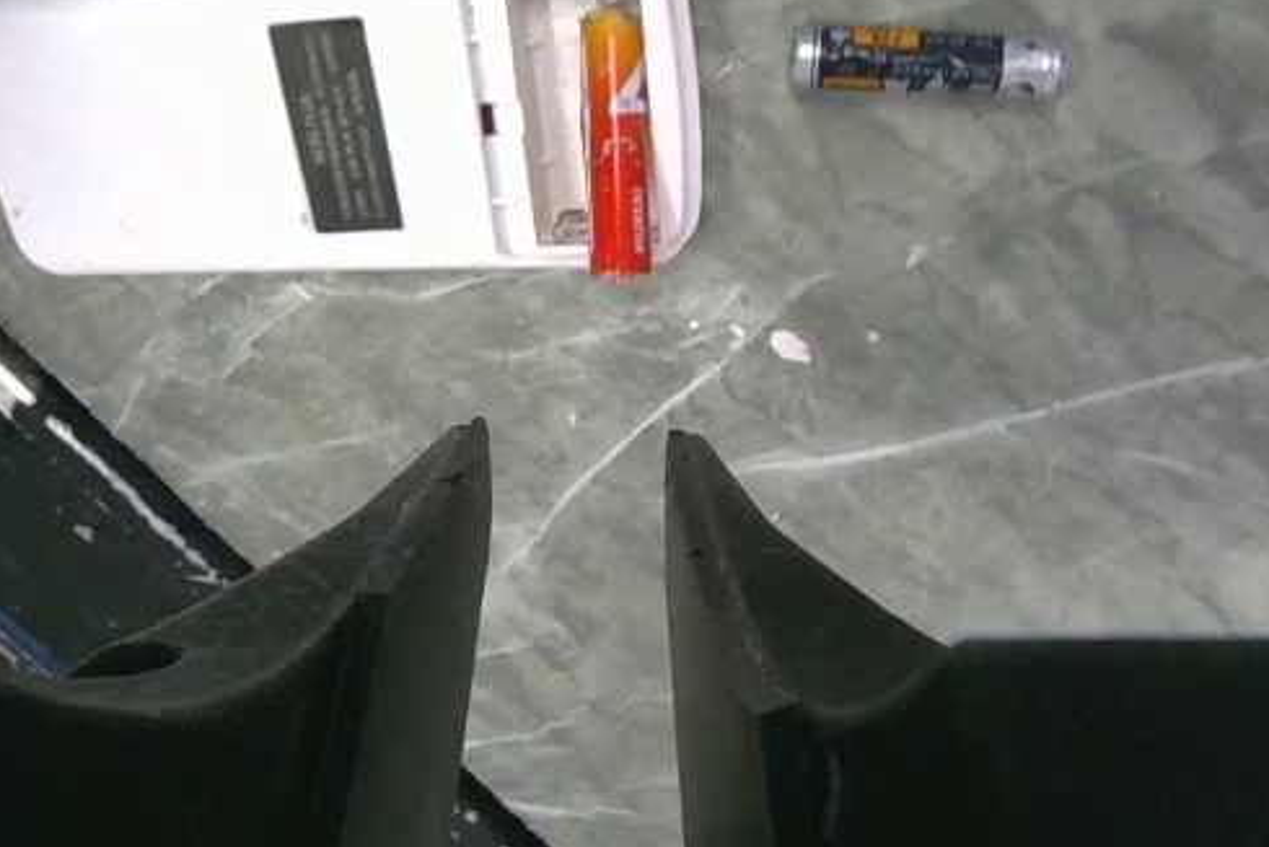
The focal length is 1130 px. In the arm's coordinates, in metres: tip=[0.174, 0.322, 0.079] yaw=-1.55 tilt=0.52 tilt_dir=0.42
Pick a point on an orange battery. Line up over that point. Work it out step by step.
Orange battery: at (612, 148)
Where the gripper would land: (666, 274)
Gap right in the picture ≈ -0.004 m
Gap up in the picture ≈ 0.029 m
Picture right, in the arm's axes = (cos(yaw), sin(yaw)) = (cos(-1.55), sin(-1.55)) = (0.021, -1.000)
Picture up, in the arm's axes = (-sin(yaw), cos(yaw)) = (1.000, 0.021)
Move = gap right · picture right + gap up · picture up = -0.004 · (0.021, -1.000) + 0.029 · (1.000, 0.021) = (0.029, 0.005) m
Target = tip + move = (0.174, 0.322) + (0.029, 0.005) = (0.203, 0.327) m
Distance to move = √(0.029² + 0.005²) = 0.029 m
Lined up before the move (within 0.02 m)? 0.029 ≥ 0.02, so no
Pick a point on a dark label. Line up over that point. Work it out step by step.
Dark label: at (335, 125)
Where the gripper would land: (666, 274)
Gap right in the picture ≈ -0.053 m
Gap up in the picture ≈ 0.031 m
Picture right, in the arm's axes = (cos(yaw), sin(yaw)) = (cos(-1.55), sin(-1.55)) = (0.021, -1.000)
Picture up, in the arm's axes = (-sin(yaw), cos(yaw)) = (1.000, 0.021)
Move = gap right · picture right + gap up · picture up = -0.053 · (0.021, -1.000) + 0.031 · (1.000, 0.021) = (0.030, 0.054) m
Target = tip + move = (0.174, 0.322) + (0.030, 0.054) = (0.204, 0.376) m
Distance to move = √(0.030² + 0.054²) = 0.062 m
Lined up before the move (within 0.02 m)? 0.062 ≥ 0.02, so no
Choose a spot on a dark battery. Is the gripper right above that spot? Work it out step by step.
Dark battery: at (928, 60)
Where the gripper would land: (666, 274)
Gap right in the picture ≈ 0.044 m
Gap up in the picture ≈ 0.043 m
Picture right, in the arm's axes = (cos(yaw), sin(yaw)) = (cos(-1.55), sin(-1.55)) = (0.021, -1.000)
Picture up, in the arm's axes = (-sin(yaw), cos(yaw)) = (1.000, 0.021)
Move = gap right · picture right + gap up · picture up = 0.044 · (0.021, -1.000) + 0.043 · (1.000, 0.021) = (0.044, -0.043) m
Target = tip + move = (0.174, 0.322) + (0.044, -0.043) = (0.218, 0.279) m
Distance to move = √(0.044² + (-0.043)²) = 0.062 m
Lined up (within 0.02 m)? 0.062 ≥ 0.02, so no
